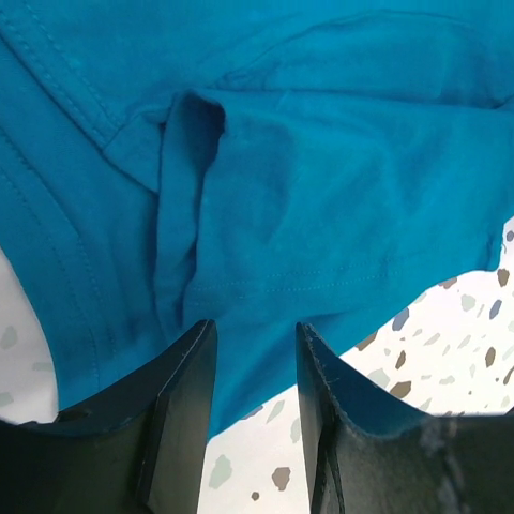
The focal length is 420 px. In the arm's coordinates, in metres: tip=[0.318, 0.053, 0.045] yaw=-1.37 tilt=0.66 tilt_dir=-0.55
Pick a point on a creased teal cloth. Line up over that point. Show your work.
Creased teal cloth: at (357, 161)
Spot straight below the gripper: (228, 301)
Error right in the picture ≈ 0.056 m
Error up in the picture ≈ 0.053 m
Picture right, in the arm's axes = (cos(yaw), sin(yaw)) = (cos(-1.37), sin(-1.37)) = (0.199, -0.980)
Picture up, in the arm's axes = (-sin(yaw), cos(yaw)) = (0.980, 0.199)
Move = error right × picture right + error up × picture up = 0.056 × (0.199, -0.980) + 0.053 × (0.980, 0.199) = (0.063, -0.044) m
Target = tip + move = (0.318, 0.053) + (0.063, -0.044) = (0.381, 0.009) m
Distance to move = √(0.063² + (-0.044)²) = 0.077 m
Lined up already (within 0.02 m)? 0.077 ≥ 0.02, so no
